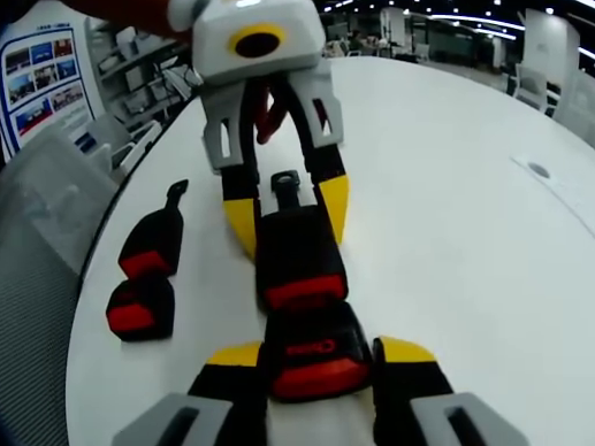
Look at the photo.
From where this photo was taken, how far away is the surface at (302, 431)? Roughly is fine. Reply in plain English.
I'd say 87 millimetres.
Give the depth of the surface at (128, 125) relative to the camera. Roughly is fine. Reply in plain English.
1781 millimetres or so.
For this image, is the camera closer to the surface at (284, 214) or not, when compared with the surface at (358, 193)? Answer yes or no.
Yes
Quick one: depth of the surface at (257, 261)? Roughly is fine. Reply in plain English.
Estimated at 143 millimetres.
depth of the surface at (239, 163)
Roughly is fine. Reply in plain English.
Looks like 155 millimetres.
Give me the depth of the surface at (224, 318). Roughly is fine. Reply in plain English.
Depth: 142 millimetres.
